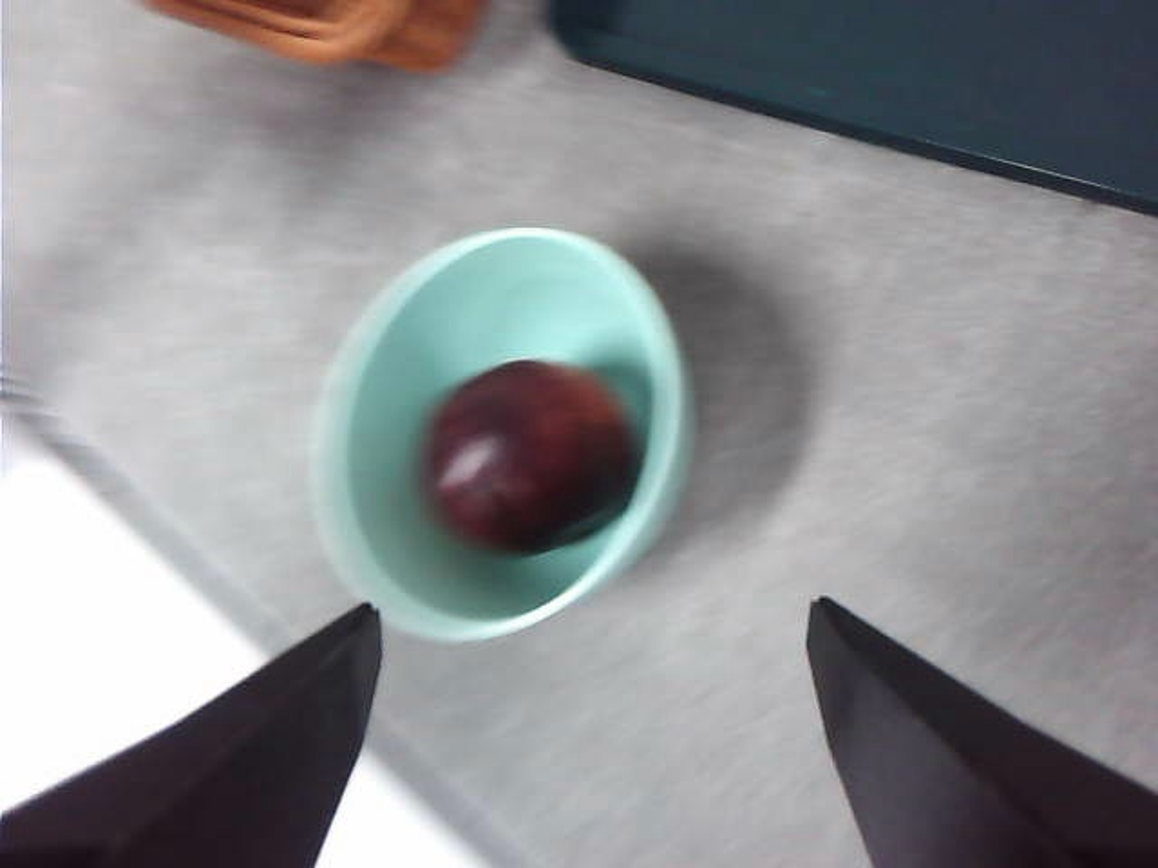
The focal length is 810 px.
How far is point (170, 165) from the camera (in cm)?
43.6
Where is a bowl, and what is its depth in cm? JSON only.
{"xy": [500, 297], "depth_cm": 28.0}
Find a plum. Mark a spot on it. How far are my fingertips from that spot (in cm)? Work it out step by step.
Where the fingertips would meet: at (599, 627), depth ≈ 12.3 cm
Plum: at (532, 460), depth ≈ 23.2 cm
Ahead = object depth - fingertip depth = 23.2 - 12.3 = 10.9 cm
Right of the fingertips ≈ -1.8 cm
Down from the fingertips ≈ -2.1 cm
Straight-line distance = sqrt(ahead^2 + right^2 + down^2) = sqrt(10.9^2 + (-1.8)^2 + (-2.1)^2) = 11.2 cm
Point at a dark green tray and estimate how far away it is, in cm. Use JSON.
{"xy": [1035, 91], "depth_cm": 23.7}
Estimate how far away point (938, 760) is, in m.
0.084
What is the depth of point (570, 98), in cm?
32.1
